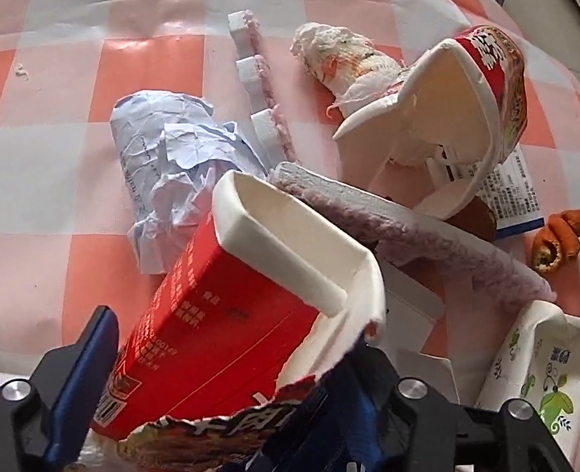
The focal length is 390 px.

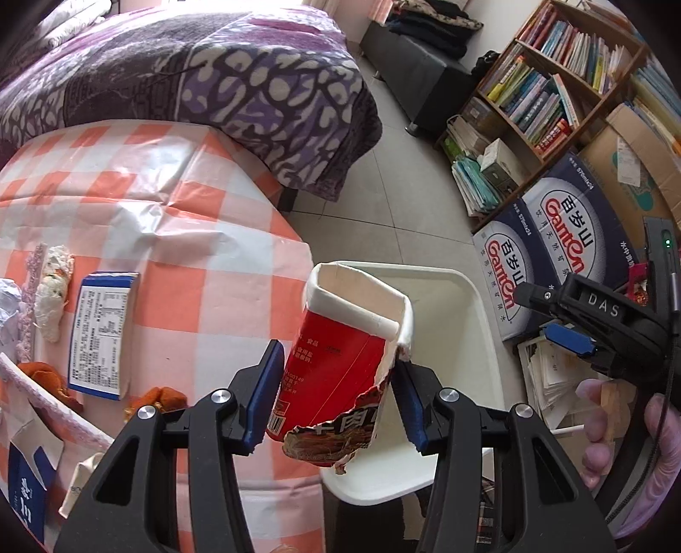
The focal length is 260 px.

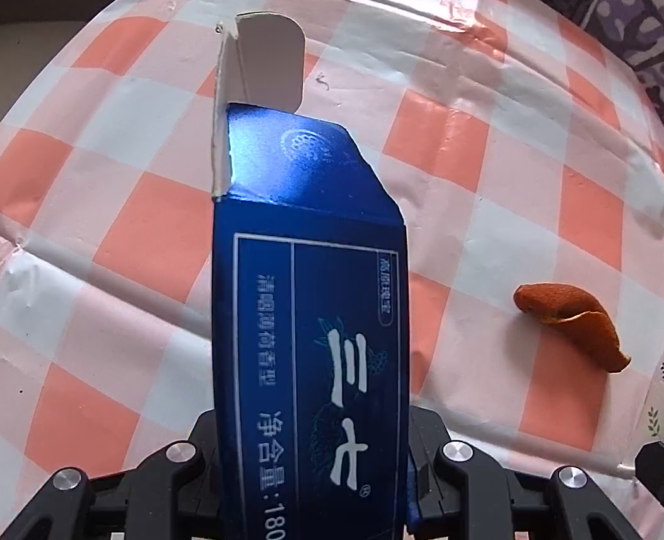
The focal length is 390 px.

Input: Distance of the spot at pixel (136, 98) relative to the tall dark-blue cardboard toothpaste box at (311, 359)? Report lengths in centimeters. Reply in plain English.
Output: That's roughly 21.4 centimetres.
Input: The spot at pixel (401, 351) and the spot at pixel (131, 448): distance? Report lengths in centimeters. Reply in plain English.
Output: Looks like 14.2 centimetres.
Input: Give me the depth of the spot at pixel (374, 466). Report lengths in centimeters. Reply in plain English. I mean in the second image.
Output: It's 24.5 centimetres away.
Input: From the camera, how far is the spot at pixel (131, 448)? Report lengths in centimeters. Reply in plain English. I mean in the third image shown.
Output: Maybe 14.6 centimetres.
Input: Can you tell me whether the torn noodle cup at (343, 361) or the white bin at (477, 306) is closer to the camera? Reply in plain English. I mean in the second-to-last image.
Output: The nearer one is the torn noodle cup.
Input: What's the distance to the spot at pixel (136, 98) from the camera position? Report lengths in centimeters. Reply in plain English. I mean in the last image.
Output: Maybe 19.8 centimetres.
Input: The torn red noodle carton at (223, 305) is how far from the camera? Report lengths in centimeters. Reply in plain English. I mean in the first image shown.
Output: Looks like 8.3 centimetres.
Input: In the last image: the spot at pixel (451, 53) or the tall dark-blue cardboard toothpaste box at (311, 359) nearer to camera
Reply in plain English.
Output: The tall dark-blue cardboard toothpaste box at (311, 359) is in front.
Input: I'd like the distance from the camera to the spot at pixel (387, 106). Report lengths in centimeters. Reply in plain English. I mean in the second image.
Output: The camera is 110.1 centimetres from the spot at pixel (387, 106).
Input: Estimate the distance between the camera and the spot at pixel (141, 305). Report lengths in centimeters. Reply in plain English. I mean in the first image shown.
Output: Somewhere near 15.0 centimetres.
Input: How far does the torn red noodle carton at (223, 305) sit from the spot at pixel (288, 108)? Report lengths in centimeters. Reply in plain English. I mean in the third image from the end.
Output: 12.9 centimetres or so.
